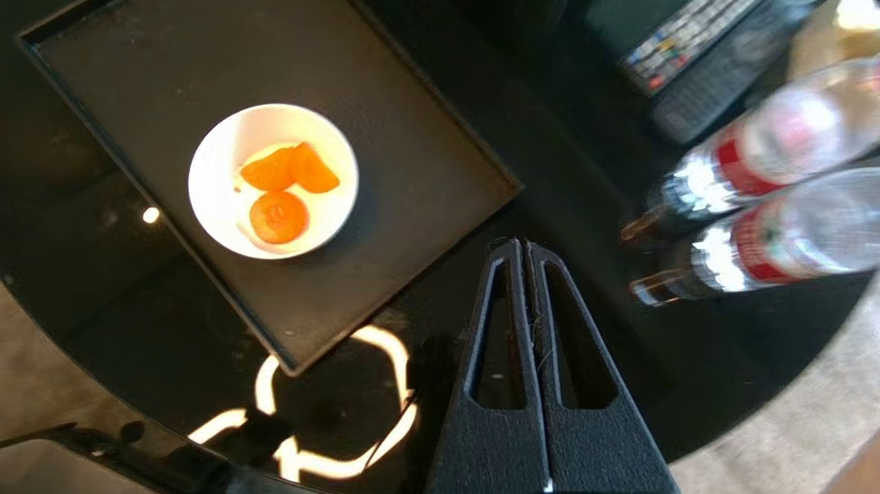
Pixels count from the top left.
the bowl_width - 12.5cm.
est. distance the bowl at (265, 127) to the carrot slice at (312, 175) - 5.1cm.
the black tray distance from viewpoint - 41.7cm.
the bowl distance to camera - 39.0cm.
camera depth of the carrot slice at (312, 175) - 41.1cm.
